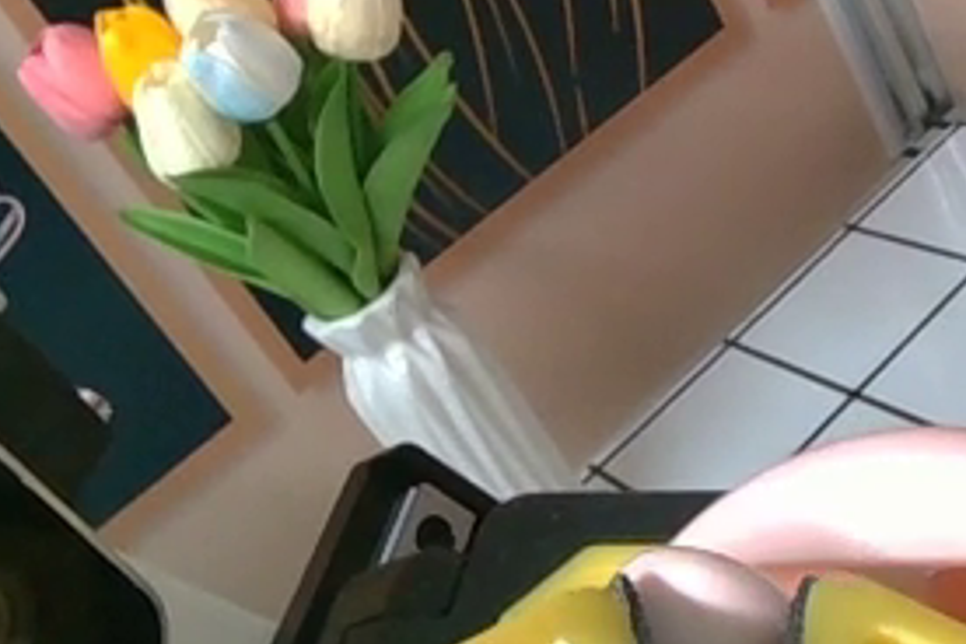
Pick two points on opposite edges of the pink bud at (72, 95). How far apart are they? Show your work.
True size: about 4.3 cm
Edge pixels: (46, 31), (90, 138)
Apparent size = sqrt((90 - 46)^2 + (138 - 31)^2) = 116 px
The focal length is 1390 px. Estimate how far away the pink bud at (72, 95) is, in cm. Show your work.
Distance from the camera = focal length * true size / apparent size = 1390 * 4.3 / 116 = 51.5 cm
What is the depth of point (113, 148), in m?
0.63
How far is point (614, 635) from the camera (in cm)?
8.2
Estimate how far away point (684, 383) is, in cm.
73.8
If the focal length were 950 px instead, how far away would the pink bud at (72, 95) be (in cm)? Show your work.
Distance from the camera = focal length * true size / apparent size = 950 * 4.3 / 116 = 35.2 cm
